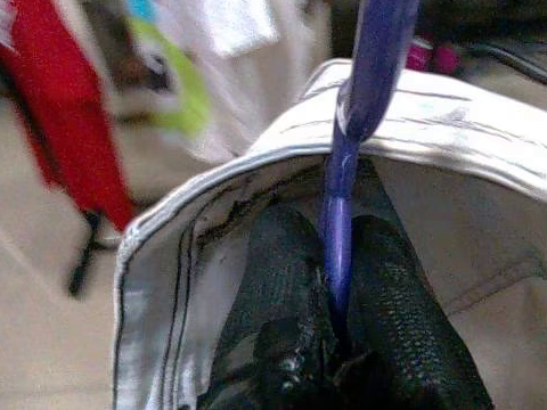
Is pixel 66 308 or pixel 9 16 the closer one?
pixel 9 16

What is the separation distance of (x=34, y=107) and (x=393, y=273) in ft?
2.88

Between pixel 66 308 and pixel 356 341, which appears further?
pixel 66 308

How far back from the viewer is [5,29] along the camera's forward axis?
68.8cm

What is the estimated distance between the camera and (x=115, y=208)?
0.86 m

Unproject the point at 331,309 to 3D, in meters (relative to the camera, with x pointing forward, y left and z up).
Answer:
(0.065, -0.008, -0.015)

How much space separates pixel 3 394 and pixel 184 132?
56.2cm

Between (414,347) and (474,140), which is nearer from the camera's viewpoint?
(414,347)

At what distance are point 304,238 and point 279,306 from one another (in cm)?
1.9

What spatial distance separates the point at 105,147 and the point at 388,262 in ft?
2.54

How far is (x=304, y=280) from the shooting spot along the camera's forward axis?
6.6 cm

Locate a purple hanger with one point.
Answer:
[373,23]

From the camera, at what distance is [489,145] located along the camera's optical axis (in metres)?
0.09

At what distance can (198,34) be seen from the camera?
0.68 metres

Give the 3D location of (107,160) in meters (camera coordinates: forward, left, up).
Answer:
(0.794, 0.283, 0.078)

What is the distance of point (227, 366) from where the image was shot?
0.06 meters

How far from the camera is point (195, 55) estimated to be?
0.72 m

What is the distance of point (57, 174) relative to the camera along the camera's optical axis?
905 mm
